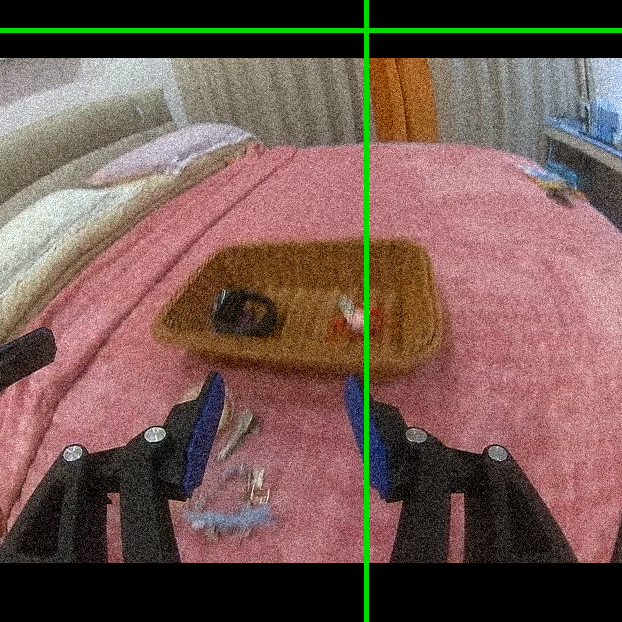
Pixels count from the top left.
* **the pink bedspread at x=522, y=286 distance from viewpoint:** 0.318 m
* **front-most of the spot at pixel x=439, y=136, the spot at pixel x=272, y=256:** The spot at pixel x=272, y=256
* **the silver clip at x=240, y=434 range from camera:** 0.232 m
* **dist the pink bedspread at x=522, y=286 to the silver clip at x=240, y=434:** 0.388 m
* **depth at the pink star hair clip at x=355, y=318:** 0.294 m
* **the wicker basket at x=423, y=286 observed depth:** 0.266 m
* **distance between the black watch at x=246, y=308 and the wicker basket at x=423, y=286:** 0.194 m
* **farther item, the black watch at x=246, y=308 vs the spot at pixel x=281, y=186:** The spot at pixel x=281, y=186
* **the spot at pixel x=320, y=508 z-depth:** 0.179 m
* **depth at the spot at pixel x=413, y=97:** 1.390 m
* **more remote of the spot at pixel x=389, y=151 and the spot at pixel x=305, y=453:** The spot at pixel x=389, y=151
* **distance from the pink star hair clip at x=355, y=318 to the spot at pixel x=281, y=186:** 0.642 m
